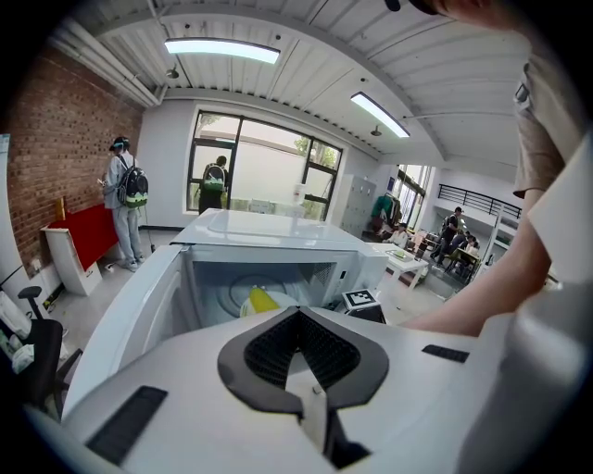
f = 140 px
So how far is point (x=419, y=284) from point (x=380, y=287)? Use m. Estimated: 1.17 m.
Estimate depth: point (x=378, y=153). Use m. It's about 3.37 m away.
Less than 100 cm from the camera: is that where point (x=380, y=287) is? No.
